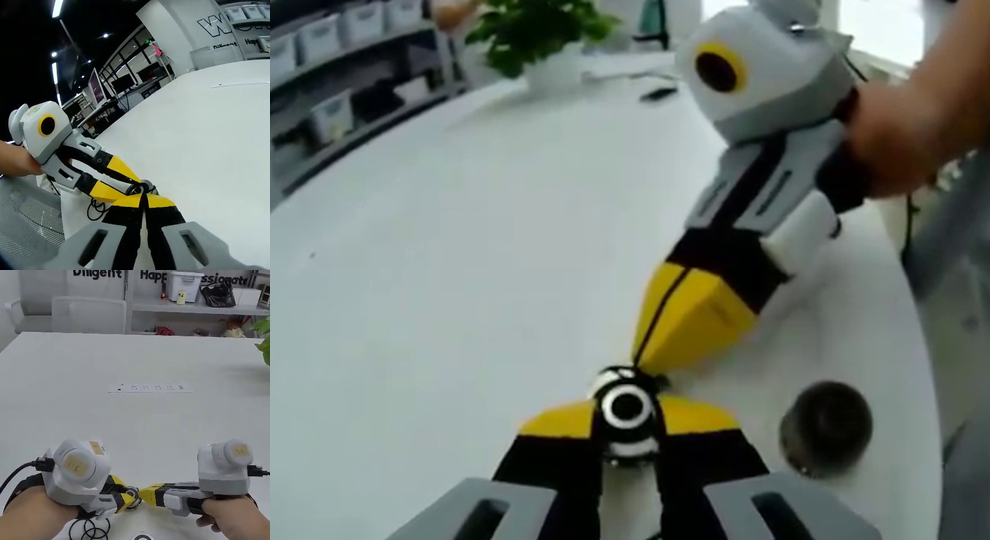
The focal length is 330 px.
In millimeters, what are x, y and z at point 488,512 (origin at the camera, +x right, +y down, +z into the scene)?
(-29, 52, 50)

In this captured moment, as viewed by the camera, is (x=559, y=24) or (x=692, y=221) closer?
(x=692, y=221)

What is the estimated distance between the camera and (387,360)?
0.161 metres

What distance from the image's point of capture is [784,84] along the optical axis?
4.39 inches

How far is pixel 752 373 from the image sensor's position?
0.149m

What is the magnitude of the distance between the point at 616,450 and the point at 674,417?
3.5 centimetres

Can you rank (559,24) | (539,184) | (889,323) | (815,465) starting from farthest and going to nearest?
1. (559,24)
2. (539,184)
3. (889,323)
4. (815,465)

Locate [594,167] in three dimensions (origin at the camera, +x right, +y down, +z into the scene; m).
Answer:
(-0.038, -0.110, 0.339)

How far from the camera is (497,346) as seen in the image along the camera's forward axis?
0.171 metres

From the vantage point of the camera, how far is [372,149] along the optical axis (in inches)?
24.47

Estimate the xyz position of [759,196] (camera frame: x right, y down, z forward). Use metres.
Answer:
(0.054, -0.030, 0.126)

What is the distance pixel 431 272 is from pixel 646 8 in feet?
6.729

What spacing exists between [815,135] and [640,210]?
0.539ft

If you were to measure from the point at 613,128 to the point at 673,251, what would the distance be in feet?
1.135

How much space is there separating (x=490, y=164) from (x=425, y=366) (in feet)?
0.993

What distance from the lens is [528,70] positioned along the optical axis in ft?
2.129

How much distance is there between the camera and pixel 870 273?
7.50 inches

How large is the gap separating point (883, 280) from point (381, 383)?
33.9 cm

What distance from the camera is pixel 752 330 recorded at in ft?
0.555

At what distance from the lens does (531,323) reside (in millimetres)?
183

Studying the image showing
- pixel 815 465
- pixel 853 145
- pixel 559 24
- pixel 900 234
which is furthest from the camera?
pixel 559 24

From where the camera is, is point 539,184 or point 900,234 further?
point 539,184

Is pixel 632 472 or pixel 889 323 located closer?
pixel 632 472
